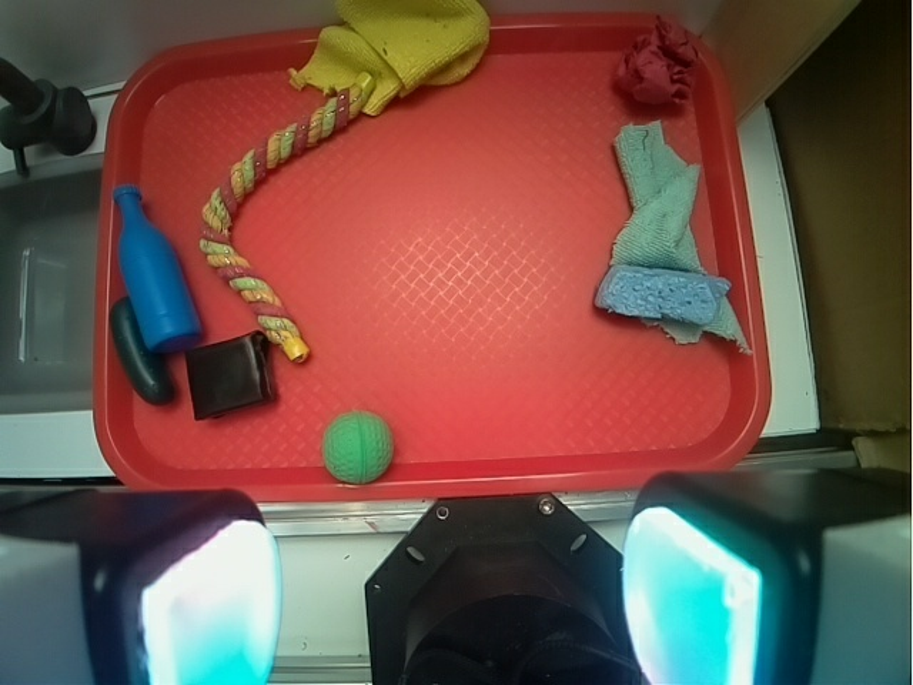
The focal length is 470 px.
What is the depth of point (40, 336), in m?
0.33
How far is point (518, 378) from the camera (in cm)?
30.7
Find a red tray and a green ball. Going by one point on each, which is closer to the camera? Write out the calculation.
Red tray: at (471, 257), depth ≈ 31.5 cm
Green ball: at (357, 447), depth ≈ 27.3 cm
Comparison: 27.3 < 31.5
Closer to the camera: green ball
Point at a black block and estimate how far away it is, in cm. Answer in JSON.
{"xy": [231, 377], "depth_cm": 29.4}
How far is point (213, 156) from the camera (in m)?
0.33
